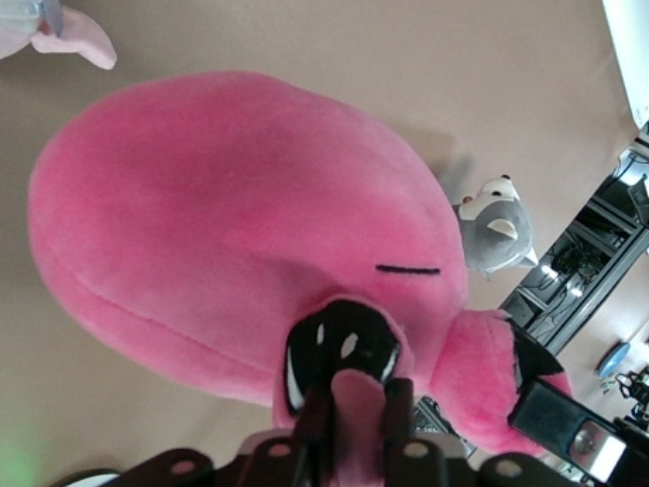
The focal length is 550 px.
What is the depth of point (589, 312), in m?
1.762
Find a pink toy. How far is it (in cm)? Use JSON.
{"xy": [236, 227], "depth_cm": 18.7}
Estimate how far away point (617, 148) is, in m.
1.113
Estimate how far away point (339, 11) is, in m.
0.533
